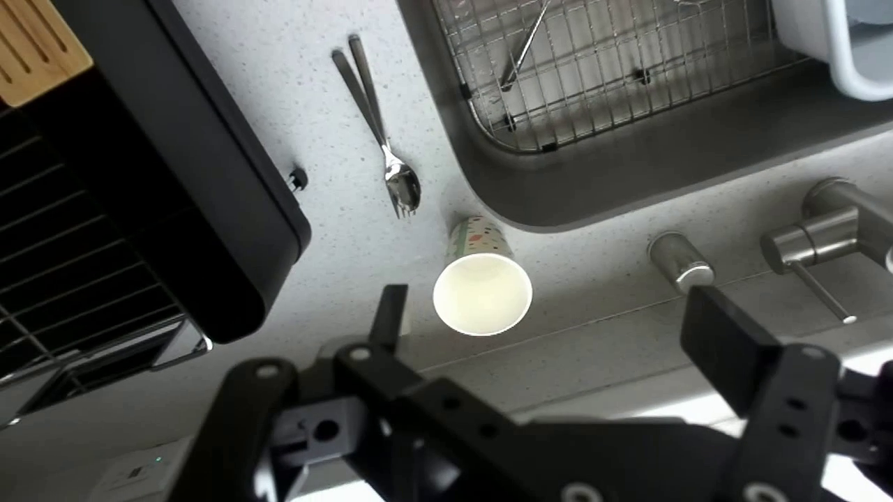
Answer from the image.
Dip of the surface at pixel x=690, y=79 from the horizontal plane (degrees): 5 degrees
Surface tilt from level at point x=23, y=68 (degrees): 3 degrees
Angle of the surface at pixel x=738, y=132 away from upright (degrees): 0 degrees
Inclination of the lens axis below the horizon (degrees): 62 degrees
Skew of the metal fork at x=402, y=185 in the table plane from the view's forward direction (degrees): 23 degrees
